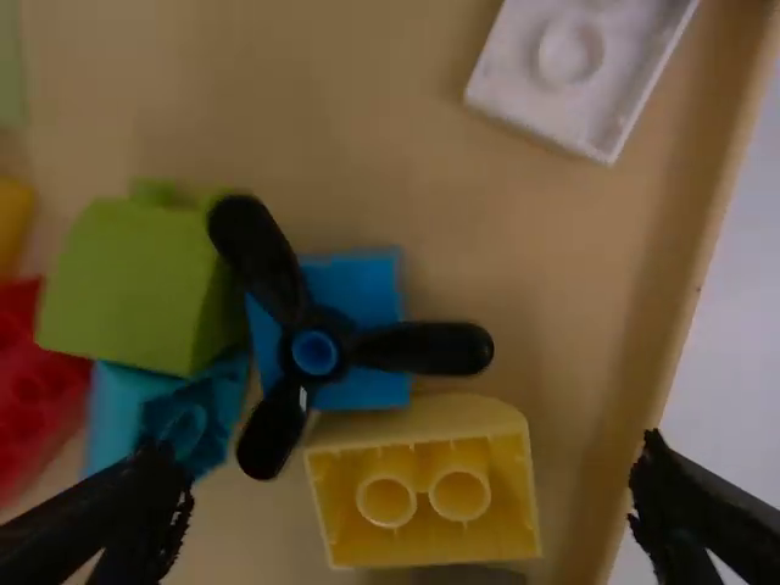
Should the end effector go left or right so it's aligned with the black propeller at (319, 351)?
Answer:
left
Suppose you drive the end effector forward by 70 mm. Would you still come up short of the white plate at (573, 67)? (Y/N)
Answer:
N
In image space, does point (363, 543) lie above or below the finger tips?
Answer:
below
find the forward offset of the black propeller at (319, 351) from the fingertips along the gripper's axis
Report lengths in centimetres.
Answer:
approximately 1.0 cm
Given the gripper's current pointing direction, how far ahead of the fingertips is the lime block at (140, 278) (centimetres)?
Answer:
approximately 1.4 cm
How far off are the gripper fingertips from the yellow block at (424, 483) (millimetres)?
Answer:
approximately 10 mm
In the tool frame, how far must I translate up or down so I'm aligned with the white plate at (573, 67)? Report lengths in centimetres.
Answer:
7.2 cm up
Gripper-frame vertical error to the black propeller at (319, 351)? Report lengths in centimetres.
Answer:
2.2 cm up
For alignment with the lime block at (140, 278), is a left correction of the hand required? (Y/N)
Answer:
Y
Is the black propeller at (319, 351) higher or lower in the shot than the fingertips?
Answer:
higher
